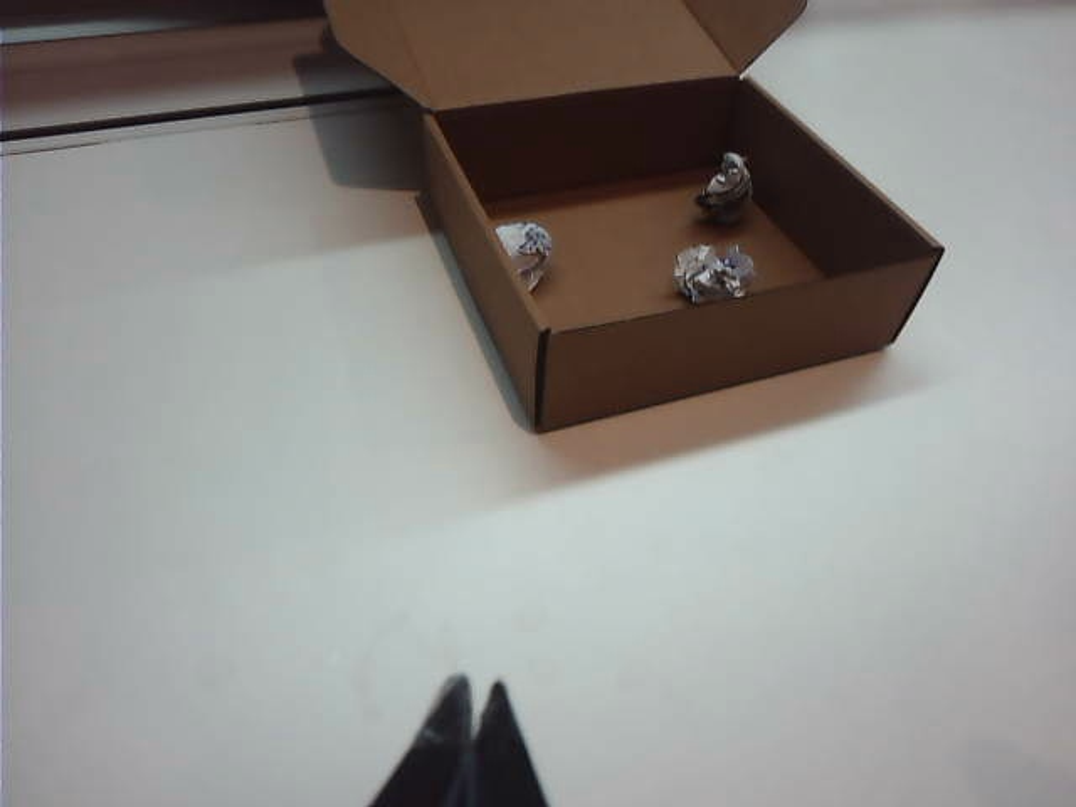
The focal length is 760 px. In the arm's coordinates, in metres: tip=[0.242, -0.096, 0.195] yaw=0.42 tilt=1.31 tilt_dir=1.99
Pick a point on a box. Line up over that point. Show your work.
Box: pixel (705, 360)
Where the gripper would land: below the image
Gap right in the image ~ 0.083 m
Gap up in the image ~ 0.229 m
Image right, in the arm's axes = (cos(yaw), sin(yaw)) = (cos(0.42), sin(0.42)) = (0.913, 0.408)
Image up, in the arm's axes = (-sin(yaw), cos(yaw)) = (-0.408, 0.913)
Move = gap right * image right + gap up * image up = 0.083 * (0.913, 0.408) + 0.229 * (-0.408, 0.913) = (-0.018, 0.243) m
Goal = tip + move = (0.242, -0.096) + (-0.018, 0.243) = (0.224, 0.147) m
Length of the move = sqrt((-0.018)**2 + 0.243**2) = 0.244 m
Lined up before the move (within 0.02 m)? 0.244 >= 0.02, so no
